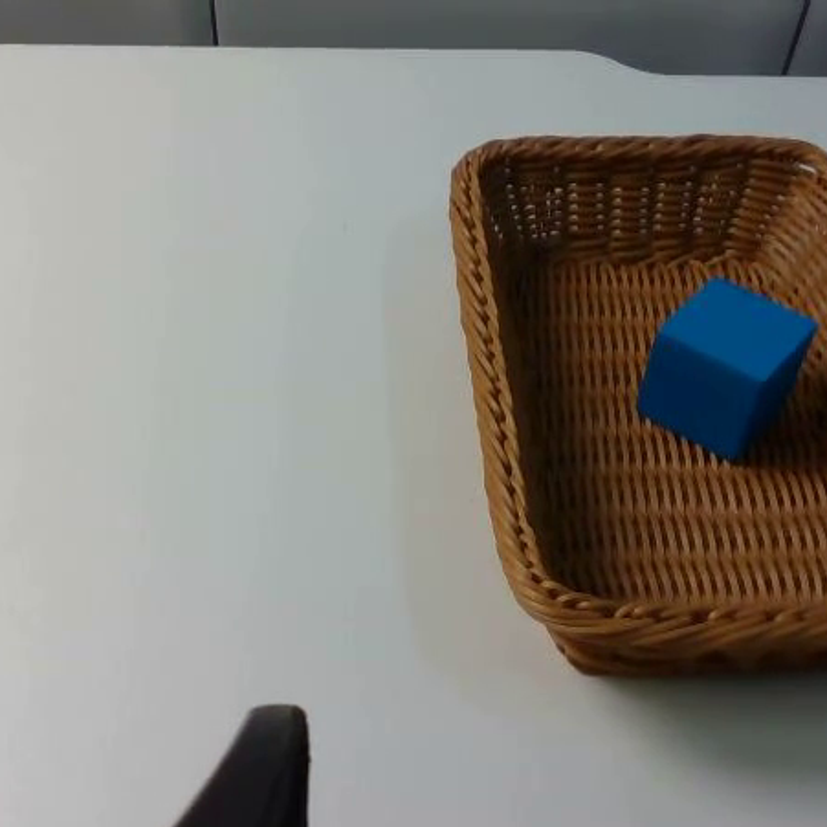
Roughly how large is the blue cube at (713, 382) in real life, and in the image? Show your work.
Actual span ≈ 7.0 cm
Edge pixels: (687, 437), (758, 294)
Span in the image = √((758 − 687)² + (437 − 294)²) = 160 px
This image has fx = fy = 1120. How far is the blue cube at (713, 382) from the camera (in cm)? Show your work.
Depth = focal length × actual span ÷ span in the image = 1120 × 7.0 ÷ 160 = 49.0 cm
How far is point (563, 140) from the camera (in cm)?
58.3
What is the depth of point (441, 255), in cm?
62.5
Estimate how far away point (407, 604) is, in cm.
47.4
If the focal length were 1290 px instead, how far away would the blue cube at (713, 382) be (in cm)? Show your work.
Depth = focal length × actual span ÷ span in the image = 1290 × 7.0 ÷ 160 = 56.4 cm
